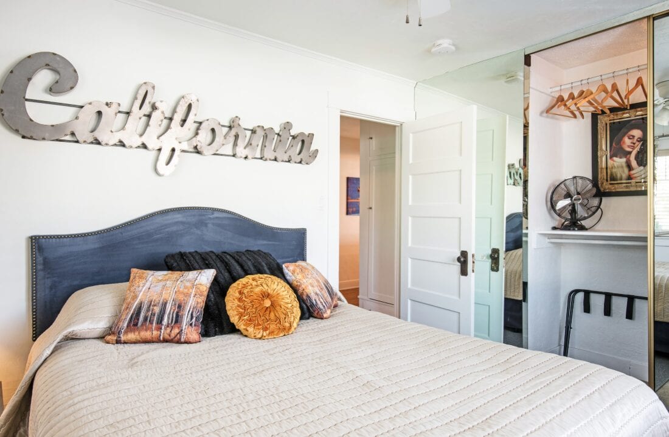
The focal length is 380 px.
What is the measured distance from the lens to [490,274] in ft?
9.91

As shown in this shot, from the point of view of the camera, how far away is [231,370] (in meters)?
1.40

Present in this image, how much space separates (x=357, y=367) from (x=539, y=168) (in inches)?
87.8

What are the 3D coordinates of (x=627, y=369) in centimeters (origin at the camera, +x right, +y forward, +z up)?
(209, 274, -108)

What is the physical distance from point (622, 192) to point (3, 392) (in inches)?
156

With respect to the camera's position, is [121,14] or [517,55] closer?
[121,14]

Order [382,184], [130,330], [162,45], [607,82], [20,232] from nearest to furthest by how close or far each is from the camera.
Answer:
[130,330] → [20,232] → [162,45] → [607,82] → [382,184]

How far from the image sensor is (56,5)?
6.67 ft

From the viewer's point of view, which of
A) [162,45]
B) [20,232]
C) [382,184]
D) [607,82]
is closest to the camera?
[20,232]

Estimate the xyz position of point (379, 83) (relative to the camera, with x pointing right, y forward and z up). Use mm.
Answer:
(399, 3424, 1202)

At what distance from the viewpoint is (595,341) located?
2.91 metres

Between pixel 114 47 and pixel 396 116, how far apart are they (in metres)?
2.28

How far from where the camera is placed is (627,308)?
272 cm

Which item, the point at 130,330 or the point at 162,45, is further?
the point at 162,45

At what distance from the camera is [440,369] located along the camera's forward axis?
1.43m

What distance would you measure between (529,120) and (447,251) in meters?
1.14

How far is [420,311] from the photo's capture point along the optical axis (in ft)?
10.9

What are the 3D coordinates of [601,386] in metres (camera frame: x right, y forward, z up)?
(0.90, 1.29, -0.56)

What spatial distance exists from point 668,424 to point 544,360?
41 cm

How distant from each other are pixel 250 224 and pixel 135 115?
3.18 feet

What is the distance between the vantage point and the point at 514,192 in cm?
284

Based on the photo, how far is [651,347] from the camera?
2.28 meters

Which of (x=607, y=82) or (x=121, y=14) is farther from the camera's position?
(x=607, y=82)
